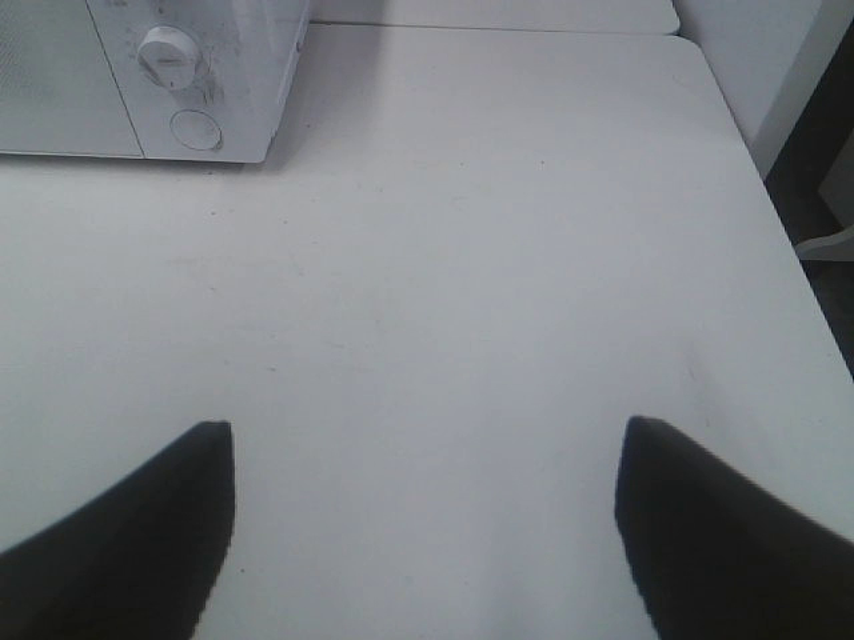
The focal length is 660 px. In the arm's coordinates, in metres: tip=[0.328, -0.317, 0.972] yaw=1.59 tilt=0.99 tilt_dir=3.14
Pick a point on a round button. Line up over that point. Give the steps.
Round button: at (198, 128)
Going straight down, the gripper lands: below the picture
Gap right in the picture: about -0.152 m
Gap up in the picture: about 0.342 m
Picture right, in the arm's axes = (cos(yaw), sin(yaw)) = (cos(1.59), sin(1.59)) = (-0.019, 1.000)
Picture up, in the arm's axes = (-sin(yaw), cos(yaw)) = (-1.000, -0.019)
Move = gap right * picture right + gap up * picture up = -0.152 * (-0.019, 1.000) + 0.342 * (-1.000, -0.019) = (-0.339, -0.158) m
Target = tip + move = (0.328, -0.317) + (-0.339, -0.158) = (-0.011, -0.475) m
Length of the move = sqrt((-0.339)^2 + (-0.158)^2) = 0.374 m
Lined up before the move (within 0.02 m)? 0.374 >= 0.02, so no
